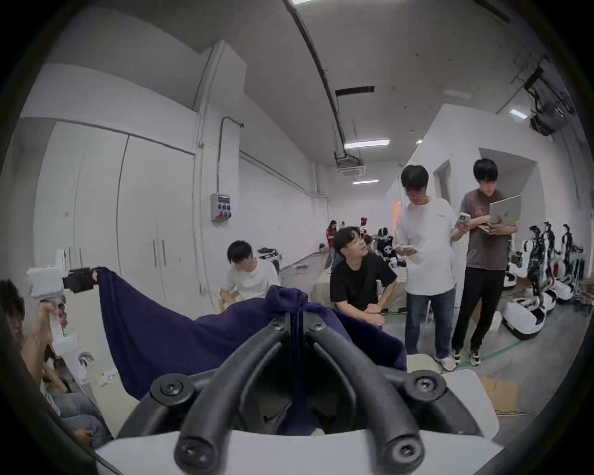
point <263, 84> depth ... 12 feet
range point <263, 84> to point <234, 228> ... 14 feet
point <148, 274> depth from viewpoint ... 5 feet
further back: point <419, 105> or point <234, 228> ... Point <419, 105>
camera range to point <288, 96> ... 14 feet
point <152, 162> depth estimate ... 5 feet
